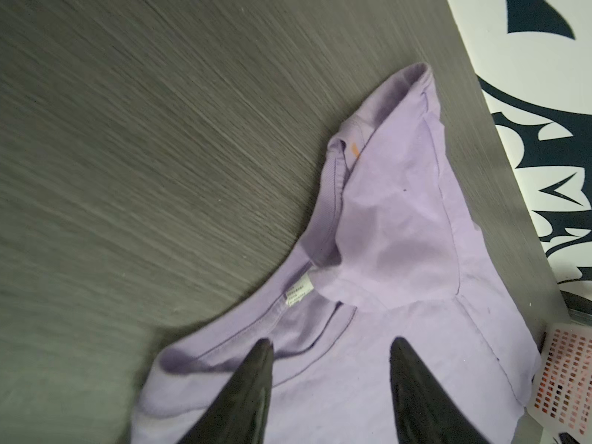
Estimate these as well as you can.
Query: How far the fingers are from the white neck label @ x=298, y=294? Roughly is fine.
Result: About 9 centimetres
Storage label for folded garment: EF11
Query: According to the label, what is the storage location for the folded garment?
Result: The storage location for the folded garment is EF11.
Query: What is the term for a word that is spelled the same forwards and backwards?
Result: A word that is spelled the same forwards and backwards is called a palindrome.
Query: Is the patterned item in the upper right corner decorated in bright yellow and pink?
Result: No, the patterned item in the upper right corner is dark blue and white.
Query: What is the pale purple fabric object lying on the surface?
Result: A garment, apparently a shirt
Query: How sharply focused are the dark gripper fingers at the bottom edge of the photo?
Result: They are somewhat blurred
